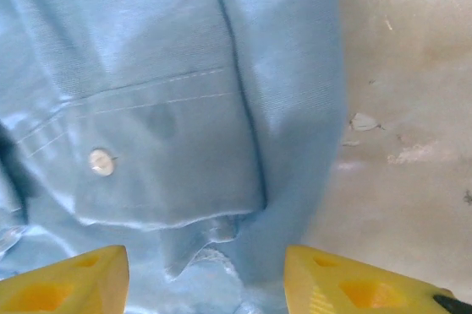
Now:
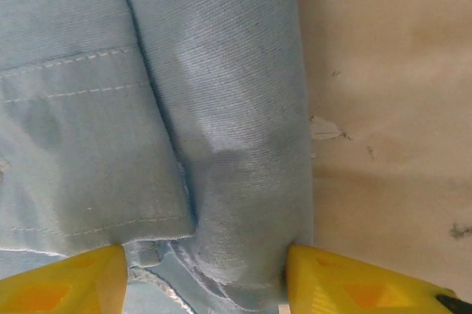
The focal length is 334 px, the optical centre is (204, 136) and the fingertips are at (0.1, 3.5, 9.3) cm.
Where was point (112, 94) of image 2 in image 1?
[215, 99]
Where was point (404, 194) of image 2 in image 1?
[425, 169]
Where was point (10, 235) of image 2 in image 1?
[120, 211]
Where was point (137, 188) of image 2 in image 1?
[225, 170]
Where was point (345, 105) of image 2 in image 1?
[379, 104]
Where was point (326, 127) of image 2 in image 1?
[365, 121]
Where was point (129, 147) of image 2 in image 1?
[223, 137]
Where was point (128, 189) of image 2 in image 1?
[221, 170]
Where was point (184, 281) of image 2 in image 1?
[244, 259]
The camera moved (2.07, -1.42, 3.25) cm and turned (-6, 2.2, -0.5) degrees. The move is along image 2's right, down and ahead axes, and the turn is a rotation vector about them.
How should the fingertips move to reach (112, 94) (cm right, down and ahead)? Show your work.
Same point in image 1: (215, 99)
Lens distortion: small
Without the rotation = (215, 99) rotated by (6, -2.2, 0.5) degrees = (203, 63)
Parallax in x = 203 − 112 = 91 px
Pixels from centre = 203 − 204 = -1 px
Depth = (focal length × move right − pixels from centre × move ahead) / parallax = (334 × 2.07 − (-1) × 3.25) / 91 = (691.38 − (-3.25)) / 91 = 694.63 / 91 = 7.6 cm
Right of the camera = (x − centre x) × depth / focal length = (112 − 204) × 7.6 / 334 = -2.1 cm
Down from the camera = (y − centre y) × depth / focal length = (94 − 136) × 7.6 / 334 = -1.0 cm
Offset = (right, down, depth) − fingertips = (-2.1, -1.0, 7.6) − (0.1, 3.5, 9.3) = (-2.2, -4.5, -1.7) cm
Is that point where the fingertips would close? no
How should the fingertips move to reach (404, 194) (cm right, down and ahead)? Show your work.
Same point in image 1: (425, 169)
Lens distortion: small
Without the rotation = (425, 169) rotated by (6, -2.2, 0.5) degrees = (406, 135)
Parallax in y = 135 − 194 = -59 px
Pixels from centre = 135 − 136 = -1 px
Depth = (focal length × move down − pixels from centre × move ahead) / parallax = (334 × (-1.42) − (-1) × 3.25) / (-59) = (-474.28 − (-3.25)) / (-59) = -471.03 / (-59) = 8.0 cm
Right of the camera = (x − centre x) × depth / focal length = (404 − 204) × 8.0 / 334 = 4.8 cm
Down from the camera = (y − centre y) × depth / focal length = (194 − 136) × 8.0 / 334 = 1.4 cm
Offset = (right, down, depth) − fingertips = (4.8, 1.4, 8.0) − (0.1, 3.5, 9.3) = (4.7, -2.1, -1.3) cm
Is that point where the fingertips would close? no
